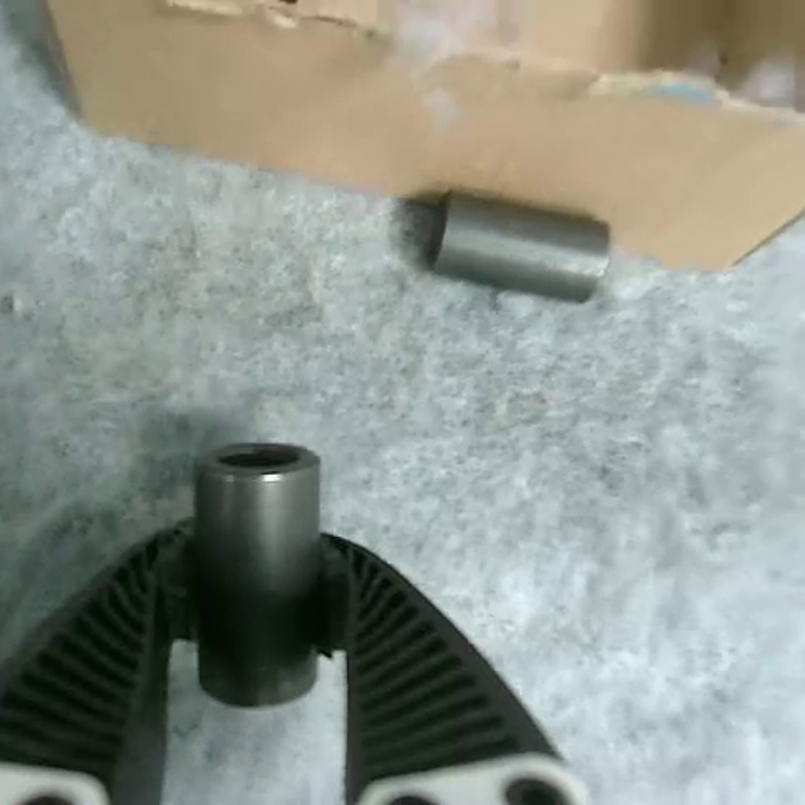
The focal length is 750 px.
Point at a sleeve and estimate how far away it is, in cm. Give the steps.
Position in the image: (259, 505)
Edge pixels: (246, 444), (271, 702)
Size in the image = sqrt((271 - 246)^2 + (702 - 444)^2) = 259 px
Real size: about 3.9 cm
Depth = focal length * real size / size in the image = 750 * 3.9 / 259 = 11.3 cm
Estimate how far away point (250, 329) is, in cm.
16.0
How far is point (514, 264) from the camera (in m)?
0.159
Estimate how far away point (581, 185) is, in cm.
15.6
